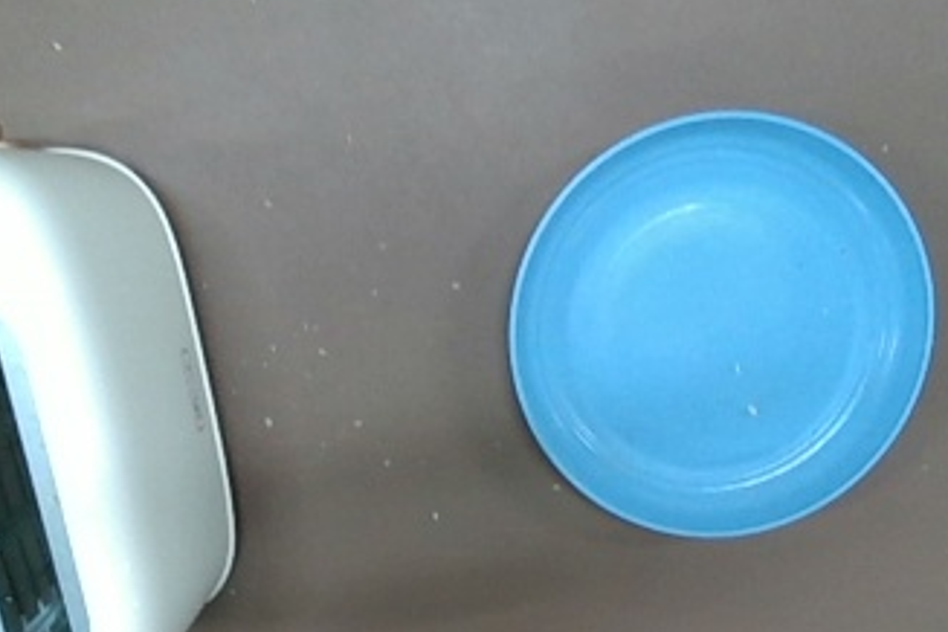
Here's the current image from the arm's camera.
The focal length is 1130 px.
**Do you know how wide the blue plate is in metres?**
0.197

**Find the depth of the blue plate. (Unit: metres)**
0.539

